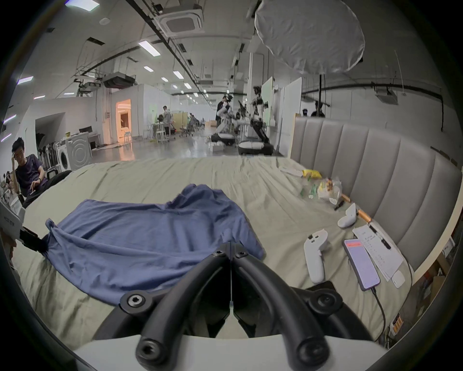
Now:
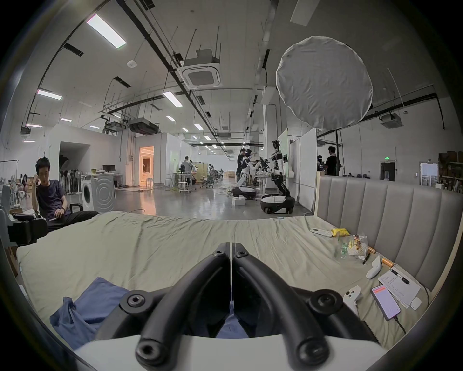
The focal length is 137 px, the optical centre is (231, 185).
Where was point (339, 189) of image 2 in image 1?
[314, 130]
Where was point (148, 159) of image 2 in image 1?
[126, 114]
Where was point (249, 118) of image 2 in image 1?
[234, 67]
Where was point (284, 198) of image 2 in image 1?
[262, 144]
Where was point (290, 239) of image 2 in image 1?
[254, 174]
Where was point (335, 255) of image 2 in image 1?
[301, 194]
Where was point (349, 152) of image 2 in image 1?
[337, 113]
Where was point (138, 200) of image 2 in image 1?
[117, 156]
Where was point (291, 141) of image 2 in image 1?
[275, 91]
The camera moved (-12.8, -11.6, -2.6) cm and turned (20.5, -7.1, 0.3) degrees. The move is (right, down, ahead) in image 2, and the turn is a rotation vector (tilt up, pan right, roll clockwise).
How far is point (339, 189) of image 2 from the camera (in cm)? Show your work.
Match in image 1: (314, 130)
Lens distortion: too large to triangulate
Estimated depth ≈ 73.4 cm
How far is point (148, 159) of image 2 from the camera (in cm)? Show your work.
Match in image 1: (126, 114)
Lens distortion: too large to triangulate
Estimated depth ≈ 679.4 cm
